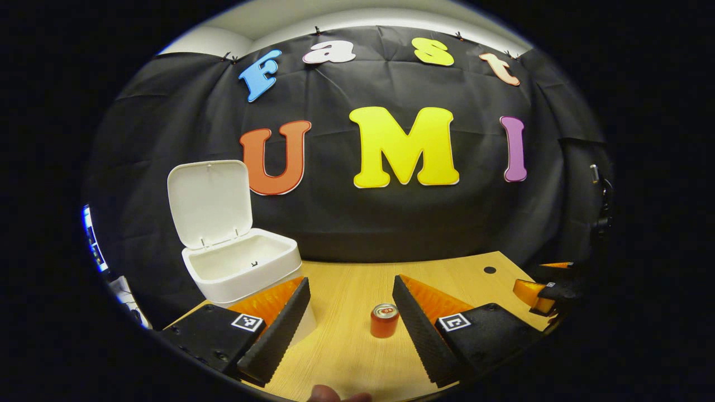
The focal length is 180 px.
Query: how far behind the point at (218, 249), depth-wise, is the point at (405, 187), in centimeters? Round it.
Result: Just about 26 centimetres.
Query: What is the distance between the camera and the point at (281, 159), in centimeters? Round it.
Result: Looks like 58 centimetres.
Query: From where this photo was taken, how far away is the point at (357, 287), in centimeters? Round it.
Result: The camera is 53 centimetres from the point at (357, 287).
Query: The point at (466, 162) is how far from the camera, in centimeters? Round it.
Result: I'd estimate 51 centimetres.
Query: What's the length of the vector from the point at (281, 159) to the point at (405, 187), in centimeters? Round it.
Result: Estimated: 44 centimetres.
Query: Compute the norm of the vector from the point at (472, 280) to the point at (218, 249). Use centimeters. Round it.
Result: ~73 centimetres
